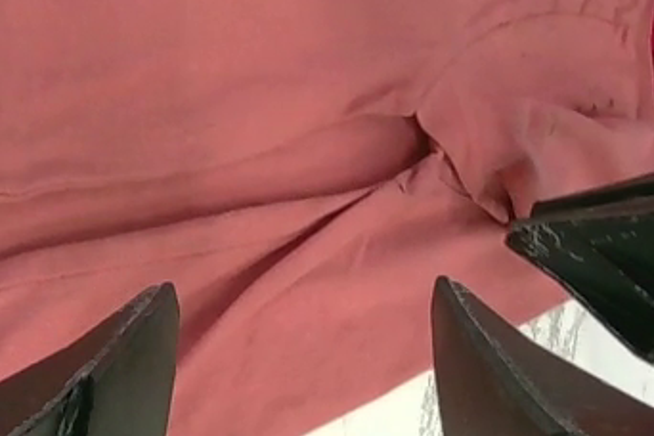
how much do we shift the wrist sideways to center the fingers on the cloth at (37, 54)
I need it in centimetres. -> 8.7 centimeters left.
Robot self-check: advance 8 centimeters in gripper direction; still short of the cloth at (37, 54)? -> Yes.
